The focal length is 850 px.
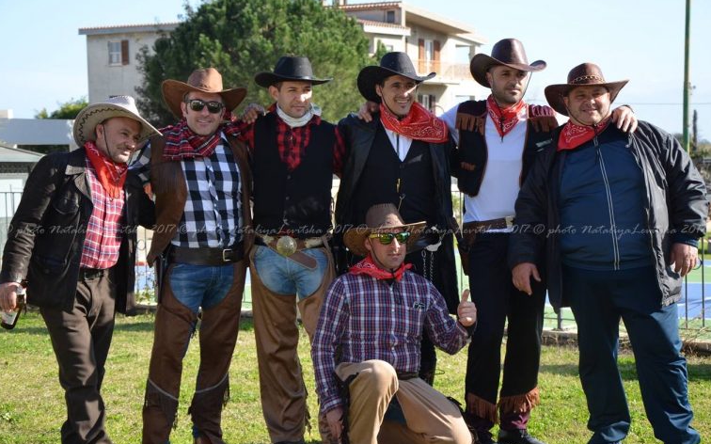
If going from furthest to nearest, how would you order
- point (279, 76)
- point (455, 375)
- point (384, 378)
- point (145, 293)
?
1. point (145, 293)
2. point (455, 375)
3. point (279, 76)
4. point (384, 378)

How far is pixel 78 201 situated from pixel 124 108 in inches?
20.9

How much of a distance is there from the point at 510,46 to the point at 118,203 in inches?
92.6

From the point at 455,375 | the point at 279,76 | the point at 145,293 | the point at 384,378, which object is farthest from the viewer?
the point at 145,293

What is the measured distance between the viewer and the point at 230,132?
15.9 ft

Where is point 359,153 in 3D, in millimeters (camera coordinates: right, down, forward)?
(24, -386, 4821)

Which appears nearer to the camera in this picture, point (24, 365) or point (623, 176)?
point (623, 176)

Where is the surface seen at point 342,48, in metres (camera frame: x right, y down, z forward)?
(-0.41, -5.58, 27.44)

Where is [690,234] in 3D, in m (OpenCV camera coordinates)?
(1.72, 0.07, 4.38)

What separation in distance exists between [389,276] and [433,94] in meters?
42.2

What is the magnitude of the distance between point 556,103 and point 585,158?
1.72 ft

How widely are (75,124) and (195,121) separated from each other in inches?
24.9

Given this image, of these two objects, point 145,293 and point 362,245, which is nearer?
point 362,245

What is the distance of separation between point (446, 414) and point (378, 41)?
1372 inches

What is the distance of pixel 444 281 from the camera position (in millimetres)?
4891

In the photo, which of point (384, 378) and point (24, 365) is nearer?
point (384, 378)

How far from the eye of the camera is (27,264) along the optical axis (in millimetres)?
4135

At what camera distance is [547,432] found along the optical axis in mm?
5160

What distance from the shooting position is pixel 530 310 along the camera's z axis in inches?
191

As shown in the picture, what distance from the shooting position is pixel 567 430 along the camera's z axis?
520cm

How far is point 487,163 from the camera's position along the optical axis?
486cm

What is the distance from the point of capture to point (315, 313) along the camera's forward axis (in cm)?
477

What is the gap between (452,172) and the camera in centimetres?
506
